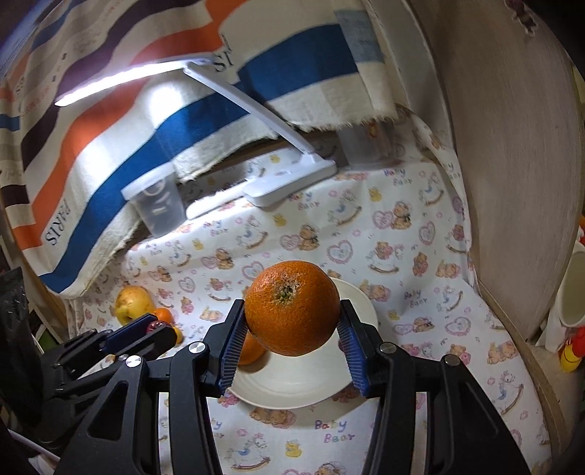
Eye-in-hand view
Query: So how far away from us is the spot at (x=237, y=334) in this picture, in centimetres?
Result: 9.3cm.
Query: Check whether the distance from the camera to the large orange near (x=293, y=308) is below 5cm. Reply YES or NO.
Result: NO.
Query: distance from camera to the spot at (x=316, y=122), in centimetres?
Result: 22.7cm.
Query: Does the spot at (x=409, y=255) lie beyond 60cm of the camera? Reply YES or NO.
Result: NO.
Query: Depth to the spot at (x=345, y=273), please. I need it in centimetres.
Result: 31.1cm.
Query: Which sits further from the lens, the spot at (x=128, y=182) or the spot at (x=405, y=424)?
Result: The spot at (x=128, y=182).
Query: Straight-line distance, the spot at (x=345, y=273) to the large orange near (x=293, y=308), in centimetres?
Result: 22.9cm.
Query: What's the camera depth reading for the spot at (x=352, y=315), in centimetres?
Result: 10.2cm.
